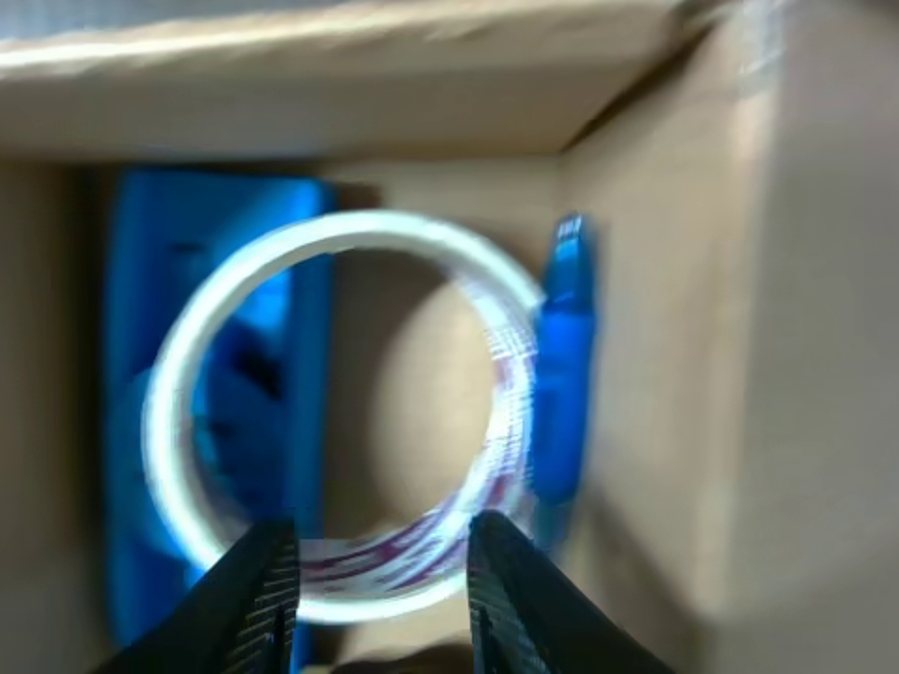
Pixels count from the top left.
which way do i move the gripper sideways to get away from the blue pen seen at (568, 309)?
left
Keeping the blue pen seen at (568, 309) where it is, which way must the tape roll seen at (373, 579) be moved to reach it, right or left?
right
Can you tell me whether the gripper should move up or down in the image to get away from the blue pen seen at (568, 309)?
down
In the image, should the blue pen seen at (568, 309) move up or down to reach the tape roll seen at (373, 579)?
down
